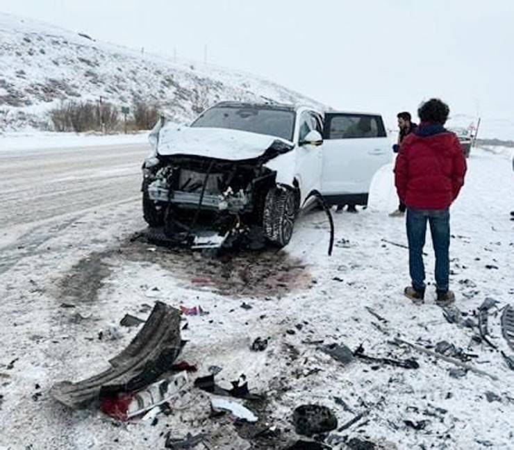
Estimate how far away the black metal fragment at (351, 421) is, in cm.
307.6
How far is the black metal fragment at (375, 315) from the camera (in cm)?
466.4
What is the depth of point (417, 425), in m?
3.09
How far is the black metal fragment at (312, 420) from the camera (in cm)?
302.0
